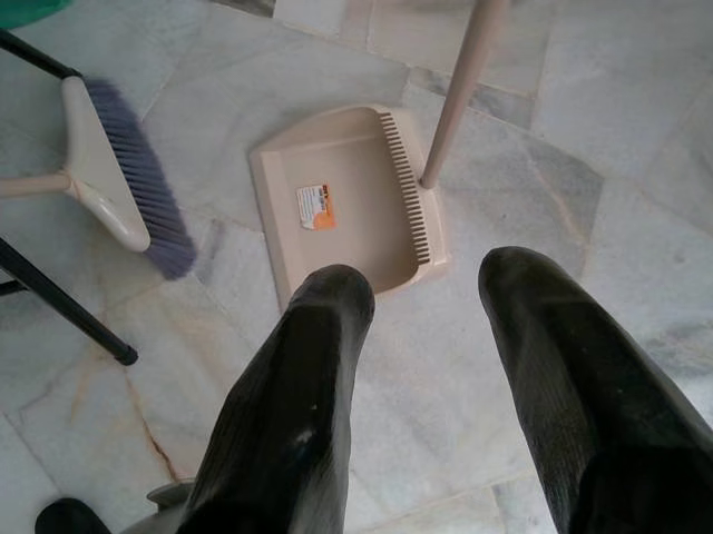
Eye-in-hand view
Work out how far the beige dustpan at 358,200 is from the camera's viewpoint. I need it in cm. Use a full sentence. The beige dustpan at 358,200 appears at a camera distance of 64.2 centimeters.
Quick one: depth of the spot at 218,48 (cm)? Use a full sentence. The estimated depth of the spot at 218,48 from the camera is 69.3 centimeters.
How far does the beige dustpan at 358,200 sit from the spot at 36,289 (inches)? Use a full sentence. A straight line from the spot at 36,289 to the beige dustpan at 358,200 would be 15.7 inches long.
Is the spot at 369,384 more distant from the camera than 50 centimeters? yes
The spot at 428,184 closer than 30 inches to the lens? yes
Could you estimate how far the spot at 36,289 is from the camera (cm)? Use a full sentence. The camera sees the spot at 36,289 at a depth of 46.4 centimeters.
